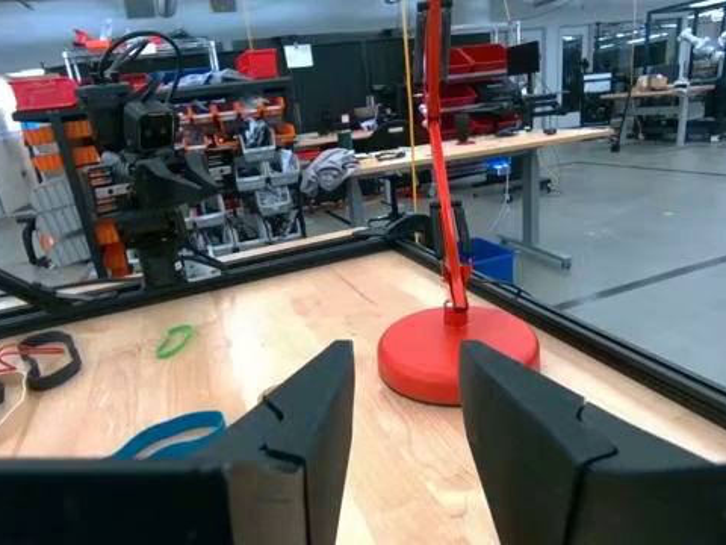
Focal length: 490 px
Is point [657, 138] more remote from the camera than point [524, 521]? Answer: Yes
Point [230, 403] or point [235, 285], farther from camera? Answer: Point [235, 285]
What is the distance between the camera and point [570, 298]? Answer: 2457 mm
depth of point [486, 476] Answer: 89 mm
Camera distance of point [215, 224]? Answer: 2292 mm
